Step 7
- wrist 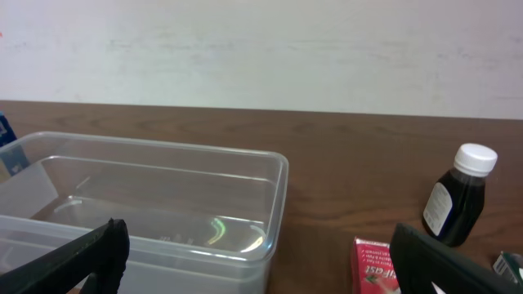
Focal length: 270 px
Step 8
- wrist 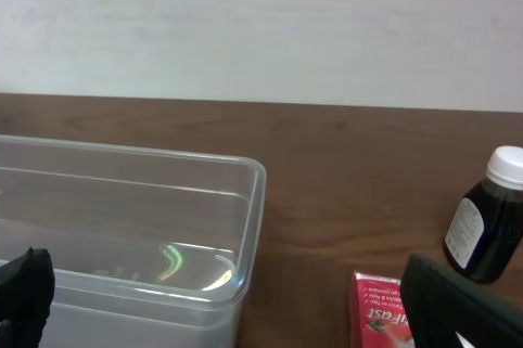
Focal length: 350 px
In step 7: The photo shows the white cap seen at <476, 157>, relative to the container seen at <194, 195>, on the right.
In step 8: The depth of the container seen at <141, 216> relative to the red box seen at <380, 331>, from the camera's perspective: farther.
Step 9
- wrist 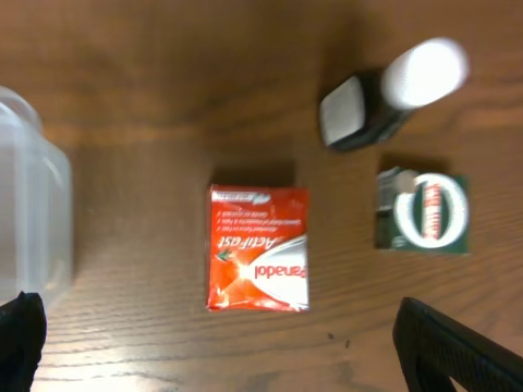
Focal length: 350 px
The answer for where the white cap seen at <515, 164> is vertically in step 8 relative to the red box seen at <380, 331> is up.
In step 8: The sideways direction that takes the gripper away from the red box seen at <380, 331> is left.
